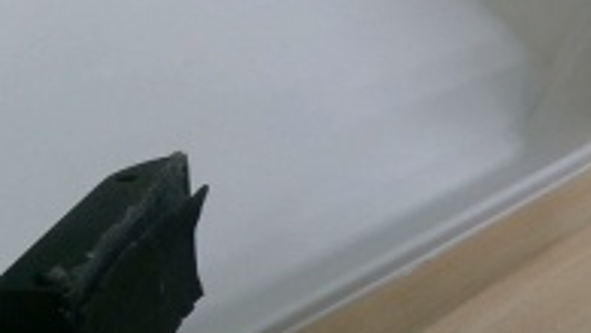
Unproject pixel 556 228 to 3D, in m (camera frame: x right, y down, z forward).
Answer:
(0.081, 0.019, 0.195)

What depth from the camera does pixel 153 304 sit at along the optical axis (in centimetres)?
8.5

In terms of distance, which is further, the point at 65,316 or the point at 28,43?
the point at 28,43

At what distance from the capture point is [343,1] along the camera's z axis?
0.25 m

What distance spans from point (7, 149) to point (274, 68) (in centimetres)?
8.7

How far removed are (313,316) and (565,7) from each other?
0.14 metres

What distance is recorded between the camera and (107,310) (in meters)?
0.07

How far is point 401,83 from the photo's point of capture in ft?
0.75

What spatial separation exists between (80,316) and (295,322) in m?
0.09

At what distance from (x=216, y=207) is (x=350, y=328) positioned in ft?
0.17

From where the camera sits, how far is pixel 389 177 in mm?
205

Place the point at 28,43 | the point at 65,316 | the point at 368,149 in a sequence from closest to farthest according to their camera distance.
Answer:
the point at 65,316 < the point at 368,149 < the point at 28,43

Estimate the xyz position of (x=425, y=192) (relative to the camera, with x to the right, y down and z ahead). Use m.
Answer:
(0.041, 0.008, 0.201)

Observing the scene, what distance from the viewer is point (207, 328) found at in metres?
0.17

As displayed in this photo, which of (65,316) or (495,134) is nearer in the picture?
(65,316)

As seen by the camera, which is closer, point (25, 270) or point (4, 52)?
point (25, 270)

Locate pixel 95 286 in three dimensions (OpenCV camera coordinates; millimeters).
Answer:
(-20, 12, 72)

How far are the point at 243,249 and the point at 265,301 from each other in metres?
0.02

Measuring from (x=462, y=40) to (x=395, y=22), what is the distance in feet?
0.09

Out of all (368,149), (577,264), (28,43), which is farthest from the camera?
(28,43)

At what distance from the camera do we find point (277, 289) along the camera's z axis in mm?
181

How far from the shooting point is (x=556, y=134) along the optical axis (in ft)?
0.63

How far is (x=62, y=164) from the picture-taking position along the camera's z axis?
205 mm
